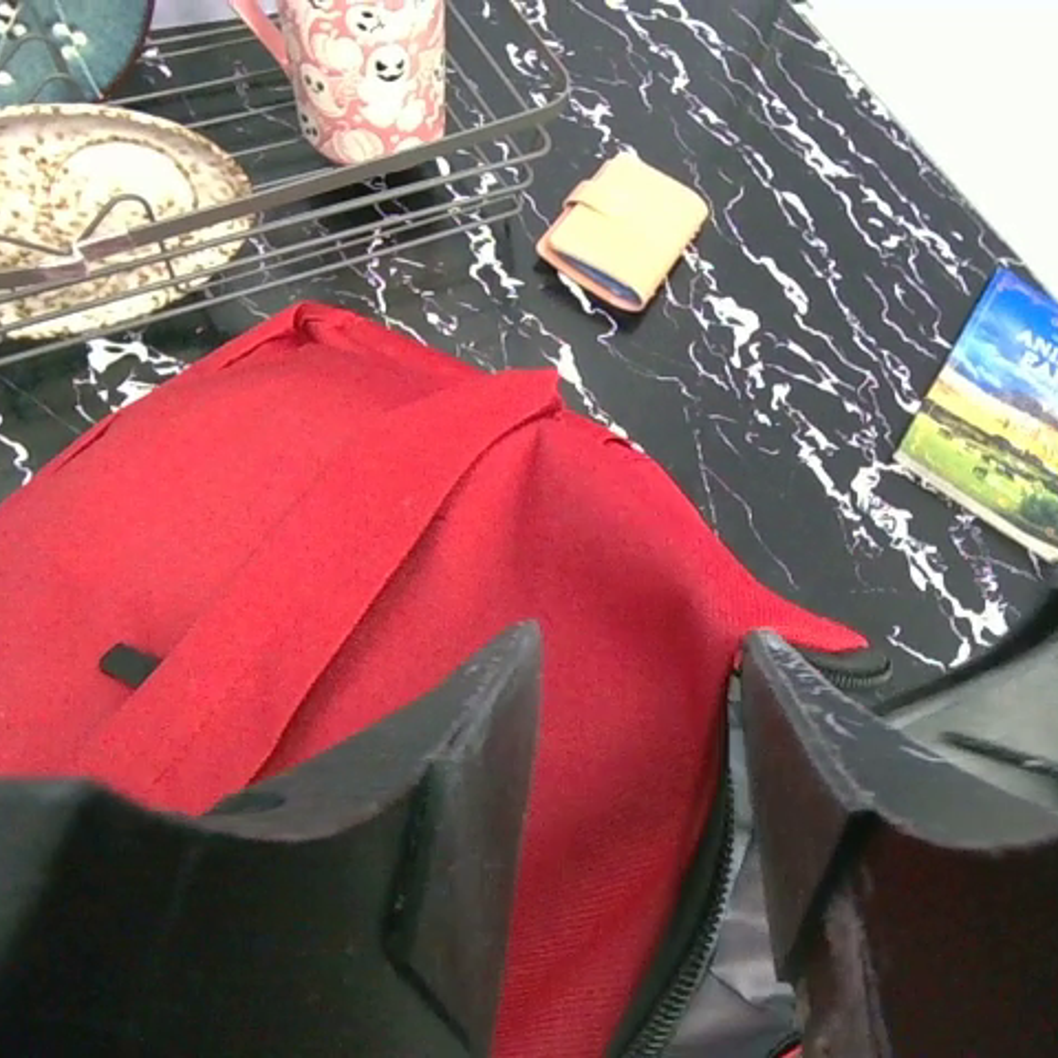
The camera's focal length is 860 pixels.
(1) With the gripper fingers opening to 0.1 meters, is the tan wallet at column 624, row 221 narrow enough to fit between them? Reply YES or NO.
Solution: YES.
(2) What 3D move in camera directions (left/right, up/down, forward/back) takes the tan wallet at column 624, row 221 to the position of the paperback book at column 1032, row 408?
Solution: 0.278 meters to the right, then 0.115 meters down, then 0.034 meters forward.
